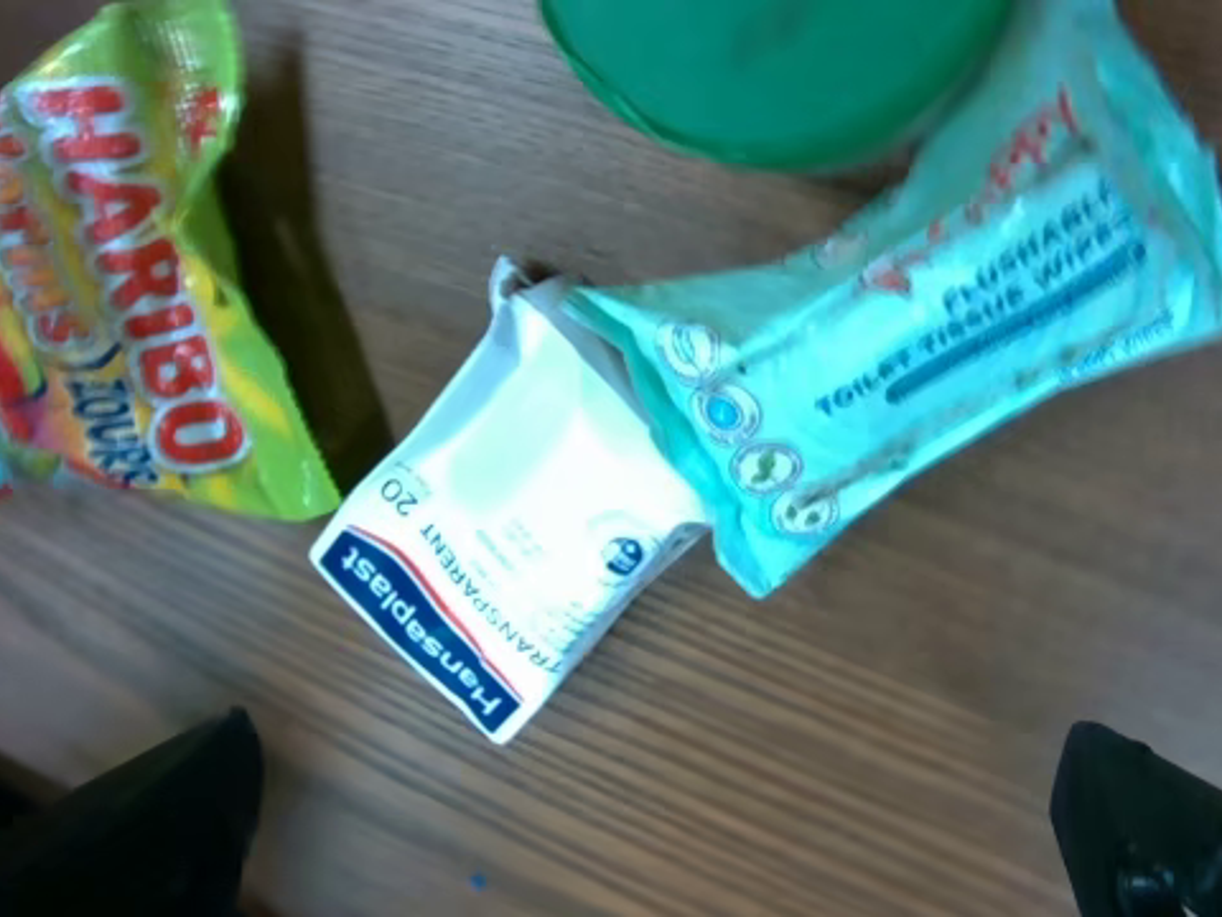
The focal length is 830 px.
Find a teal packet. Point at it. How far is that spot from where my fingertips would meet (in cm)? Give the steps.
Where the fingertips would meet: at (655, 758), depth: about 9.5 cm
Teal packet: at (1057, 263), depth: about 14.4 cm
Ahead = object depth - fingertip depth = 14.4 - 9.5 = 4.9 cm
Right of the fingertips: about 7.1 cm
Down from the fingertips: about -6.9 cm
Total distance = sqrt(ahead^2 + right^2 + down^2) = sqrt(4.9^2 + 7.1^2 + (-6.9)^2) = 11.0 cm
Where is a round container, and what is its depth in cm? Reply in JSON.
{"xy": [770, 85], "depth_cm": 11.4}
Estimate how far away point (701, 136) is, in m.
0.122
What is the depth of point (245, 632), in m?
0.287
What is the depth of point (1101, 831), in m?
0.084
